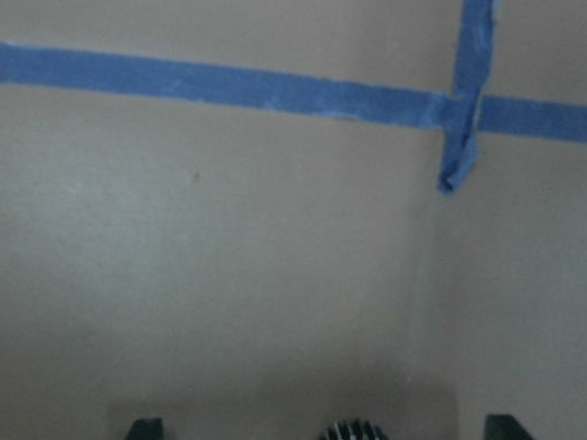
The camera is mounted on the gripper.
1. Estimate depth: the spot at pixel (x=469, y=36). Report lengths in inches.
About 5.6 inches.
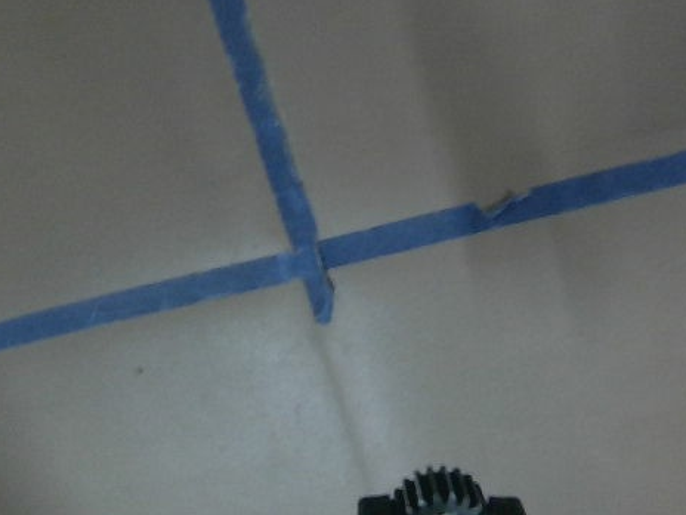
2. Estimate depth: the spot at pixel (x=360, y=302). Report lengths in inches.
About 8.8 inches.
